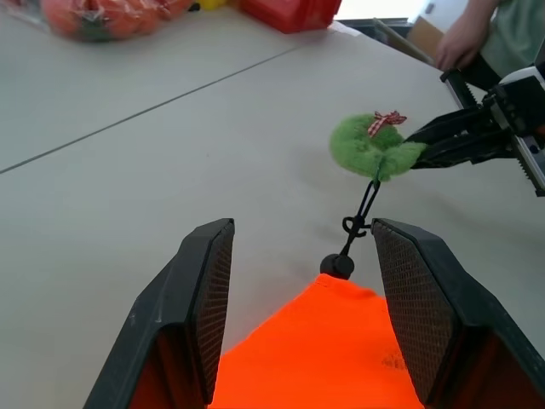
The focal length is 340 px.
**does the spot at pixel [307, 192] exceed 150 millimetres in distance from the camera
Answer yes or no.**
yes

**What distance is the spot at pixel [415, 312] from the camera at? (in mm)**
75

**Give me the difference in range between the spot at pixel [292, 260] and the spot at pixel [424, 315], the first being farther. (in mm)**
133

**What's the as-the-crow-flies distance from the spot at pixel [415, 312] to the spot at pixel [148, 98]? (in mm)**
277

